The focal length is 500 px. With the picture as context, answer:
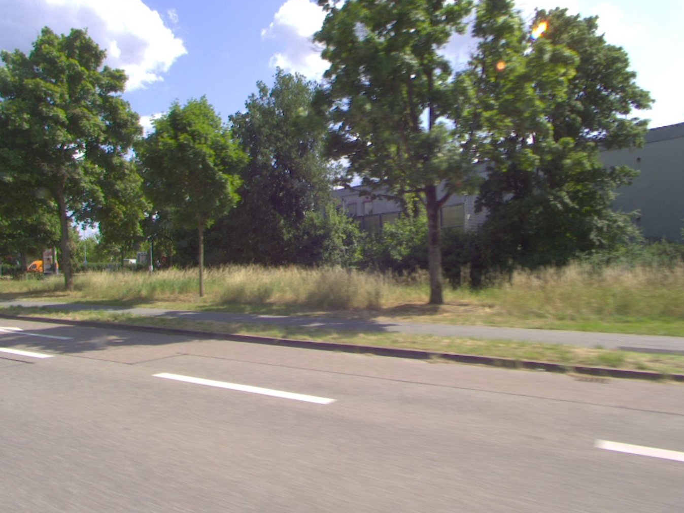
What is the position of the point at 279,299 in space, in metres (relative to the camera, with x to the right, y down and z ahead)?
(-2.28, 1.50, 18.25)

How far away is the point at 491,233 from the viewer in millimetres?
24600

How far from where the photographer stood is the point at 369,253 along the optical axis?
102ft

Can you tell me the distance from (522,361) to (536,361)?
231 mm

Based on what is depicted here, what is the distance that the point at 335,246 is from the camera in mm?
36549

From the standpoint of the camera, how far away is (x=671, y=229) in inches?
1195

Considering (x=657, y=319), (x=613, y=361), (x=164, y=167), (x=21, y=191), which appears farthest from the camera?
(x=21, y=191)

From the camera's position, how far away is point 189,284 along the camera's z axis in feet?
74.8

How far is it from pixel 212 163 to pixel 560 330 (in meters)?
13.5

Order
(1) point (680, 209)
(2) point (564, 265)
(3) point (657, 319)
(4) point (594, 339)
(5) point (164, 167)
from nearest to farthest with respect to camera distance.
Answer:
(4) point (594, 339)
(3) point (657, 319)
(5) point (164, 167)
(2) point (564, 265)
(1) point (680, 209)

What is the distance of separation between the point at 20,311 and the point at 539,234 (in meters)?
22.2

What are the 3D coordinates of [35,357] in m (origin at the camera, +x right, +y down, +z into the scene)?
(-5.51, 1.76, 9.00)

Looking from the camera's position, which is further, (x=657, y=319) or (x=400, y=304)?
(x=400, y=304)

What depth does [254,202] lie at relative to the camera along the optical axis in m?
39.0

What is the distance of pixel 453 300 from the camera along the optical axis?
1783cm

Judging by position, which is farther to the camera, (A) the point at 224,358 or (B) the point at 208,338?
(B) the point at 208,338

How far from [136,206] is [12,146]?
5754 millimetres

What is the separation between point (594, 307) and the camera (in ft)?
42.7

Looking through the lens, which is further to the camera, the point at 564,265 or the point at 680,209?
the point at 680,209

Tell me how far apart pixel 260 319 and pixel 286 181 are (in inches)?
1201

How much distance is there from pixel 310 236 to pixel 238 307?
71.2 ft

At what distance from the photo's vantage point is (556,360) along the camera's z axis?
790cm

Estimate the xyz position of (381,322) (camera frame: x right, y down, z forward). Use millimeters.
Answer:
(1018, 1665, 12891)
